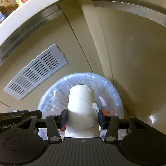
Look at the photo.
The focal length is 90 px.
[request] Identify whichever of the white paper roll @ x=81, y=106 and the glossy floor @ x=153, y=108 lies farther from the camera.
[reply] glossy floor
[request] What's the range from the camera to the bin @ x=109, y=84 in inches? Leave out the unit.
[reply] 8.9
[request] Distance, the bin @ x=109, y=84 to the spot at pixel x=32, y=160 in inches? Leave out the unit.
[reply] 8.6
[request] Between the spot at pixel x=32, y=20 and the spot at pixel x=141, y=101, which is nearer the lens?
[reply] spot at pixel x=32, y=20
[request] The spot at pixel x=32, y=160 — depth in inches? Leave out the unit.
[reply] 1.3
